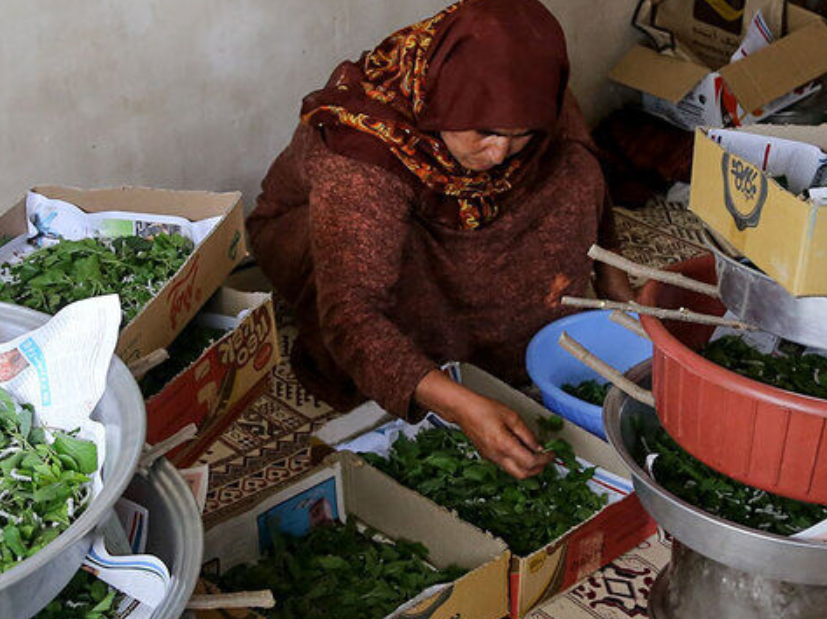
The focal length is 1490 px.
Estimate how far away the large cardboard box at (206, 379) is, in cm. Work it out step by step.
Edges: (269, 298), (148, 445)
Actual size ≈ 33.6 cm
Size in the image = sqrt((269 - 148)^2 + (445 - 298)^2) = 190 px
Depth = focal length * actual size / size in the image = 1490 * 33.6 / 190 = 263.5 cm
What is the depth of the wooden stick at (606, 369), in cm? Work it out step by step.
Edges: (558, 340), (654, 403)
Actual size ≈ 16.4 cm
Size in the image = sqrt((654 - 558)^2 + (403 - 340)^2) = 115 px
Depth = focal length * actual size / size in the image = 1490 * 16.4 / 115 = 212.5 cm
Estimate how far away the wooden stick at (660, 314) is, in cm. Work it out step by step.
Edges: (560, 299), (752, 324)
Actual size ≈ 26.6 cm
Size in the image = sqrt((752 - 560)^2 + (324 - 299)^2) = 194 px
Depth = focal length * actual size / size in the image = 1490 * 26.6 / 194 = 204.3 cm
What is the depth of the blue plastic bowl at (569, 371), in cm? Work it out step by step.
Edges: (610, 311), (550, 410)
Actual size ≈ 21.9 cm
Size in the image = sqrt((610 - 550)^2 + (410 - 311)^2) = 116 px
Depth = focal length * actual size / size in the image = 1490 * 21.9 / 116 = 281.3 cm
